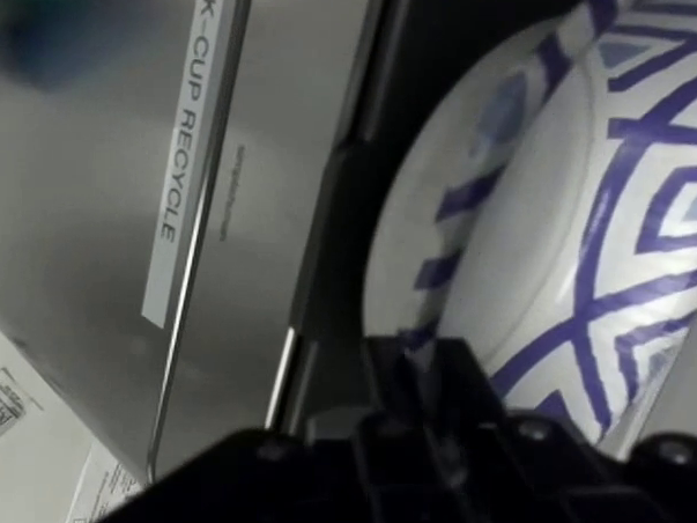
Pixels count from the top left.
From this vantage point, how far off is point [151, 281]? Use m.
about 0.244 metres
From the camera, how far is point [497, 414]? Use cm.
about 13.8 centimetres
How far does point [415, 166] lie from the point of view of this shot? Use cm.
about 18.0 centimetres
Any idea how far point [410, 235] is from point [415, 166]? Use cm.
about 1.6 centimetres
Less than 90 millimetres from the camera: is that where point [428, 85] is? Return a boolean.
false
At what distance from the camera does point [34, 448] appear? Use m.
about 0.415 metres
